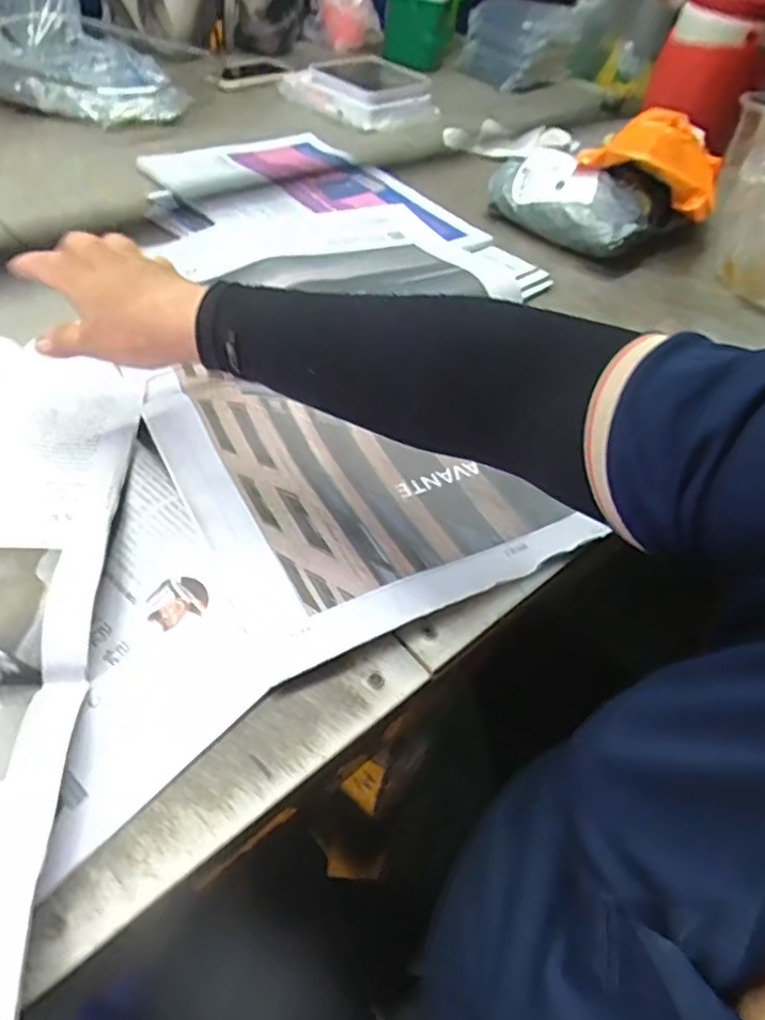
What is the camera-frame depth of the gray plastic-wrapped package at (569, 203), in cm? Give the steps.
Edges: (495, 171), (641, 241)
Actual span across the view ≈ 20.1 cm
Span in pixels = sqrt((641 - 495)^2 + (241 - 171)^2) = 162 px
Focal length ≈ 630 px
Distance from the camera = focal length * actual span / span in pixels = 630 * 20.1 / 162 = 78.2 cm
